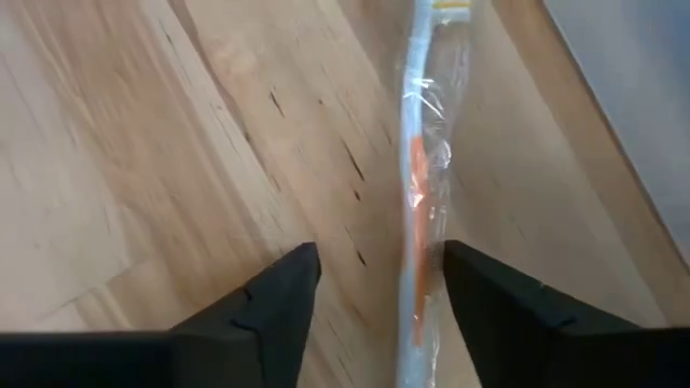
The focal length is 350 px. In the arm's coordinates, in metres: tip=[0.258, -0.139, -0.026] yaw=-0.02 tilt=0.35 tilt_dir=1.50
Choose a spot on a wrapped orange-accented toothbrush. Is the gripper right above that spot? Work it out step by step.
Wrapped orange-accented toothbrush: pixel (418, 205)
Going straight down, the gripper lands at: (385, 252)
Error right in the image ≈ 0.007 m
Error up in the image ≈ 0.016 m
Image right, in the arm's axes = (cos(yaw), sin(yaw)) = (cos(-0.02), sin(-0.02)) = (1.000, -0.020)
Image up, in the arm's axes = (-sin(yaw), cos(yaw)) = (0.020, 1.000)
Move = error right * image right + error up * image up = 0.007 * (1.000, -0.020) + 0.016 * (0.020, 1.000) = (0.007, 0.016) m
Target = tip + move = (0.258, -0.139) + (0.007, 0.016) = (0.265, -0.123) m
Distance to move = sqrt(0.007^2 + 0.016^2) = 0.017 m
Lined up (within 0.02 m)? 0.017 < 0.02, so yes
